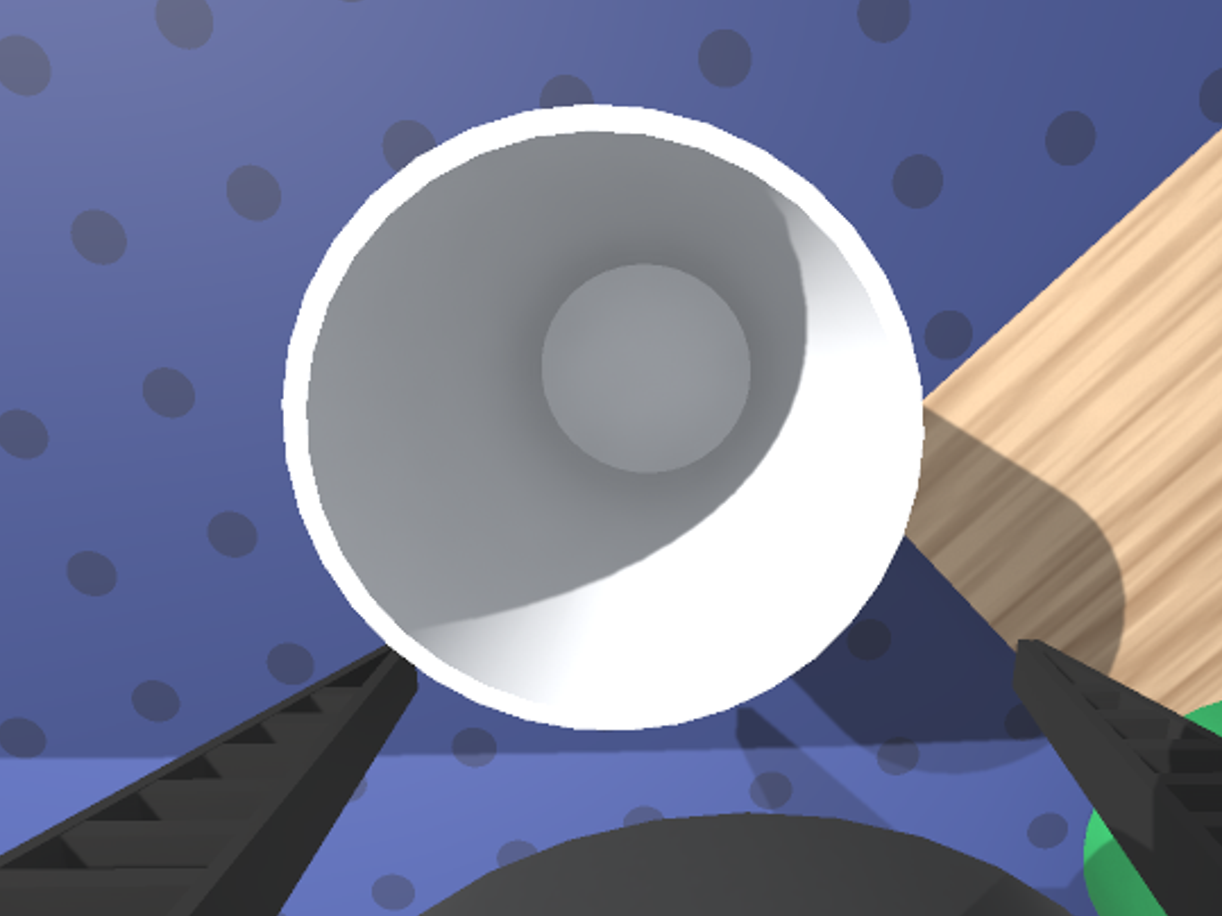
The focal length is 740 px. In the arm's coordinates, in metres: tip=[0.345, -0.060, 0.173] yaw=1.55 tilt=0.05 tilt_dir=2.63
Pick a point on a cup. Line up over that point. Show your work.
Cup: pixel (604, 418)
Spot straight below the gripper: (706, 527)
Gap right in the picture: about -0.028 m
Gap up in the picture: about 0.032 m
Picture right, in the arm's axes = (cos(yaw), sin(yaw)) = (cos(1.55), sin(1.55)) = (0.021, 1.000)
Picture up, in the arm's axes = (-sin(yaw), cos(yaw)) = (-1.000, 0.021)
Move = gap right * picture right + gap up * picture up = -0.028 * (0.021, 1.000) + 0.032 * (-1.000, 0.021) = (-0.033, -0.027) m
Target = tip + move = (0.345, -0.060) + (-0.033, -0.027) = (0.312, -0.087) m
Distance to move = sqrt((-0.033)^2 + (-0.027)^2) = 0.043 m
Lined up to begin with (within 0.02 m)? 0.043 >= 0.02, so no
